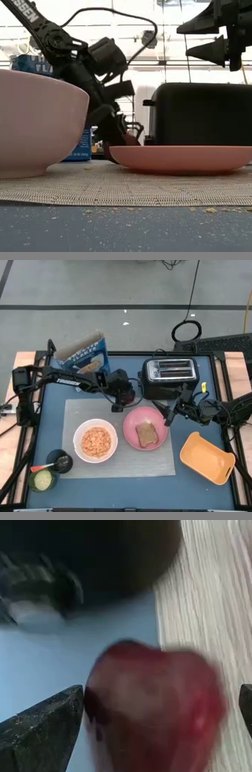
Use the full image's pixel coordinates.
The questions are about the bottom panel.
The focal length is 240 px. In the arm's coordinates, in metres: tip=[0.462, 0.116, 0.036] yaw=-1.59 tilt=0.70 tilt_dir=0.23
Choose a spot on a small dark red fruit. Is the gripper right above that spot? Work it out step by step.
Small dark red fruit: at (154, 714)
Where the gripper would land: (166, 698)
Error right in the image: about -0.003 m
Error up in the image: about -0.009 m
Image right, in the arm's axes = (cos(yaw), sin(yaw)) = (cos(-1.59), sin(-1.59)) = (-0.019, -1.000)
Image up, in the arm's axes = (-sin(yaw), cos(yaw)) = (1.000, -0.019)
Move = error right * image right + error up * image up = -0.003 * (-0.019, -1.000) + (-0.009) * (1.000, -0.019) = (-0.009, 0.003) m
Target = tip + move = (0.462, 0.116) + (-0.009, 0.003) = (0.453, 0.119) m
Length of the move = sqrt((-0.009)^2 + 0.003^2) = 0.009 m
Lined up (within 0.02 m)? 0.009 < 0.02, so yes
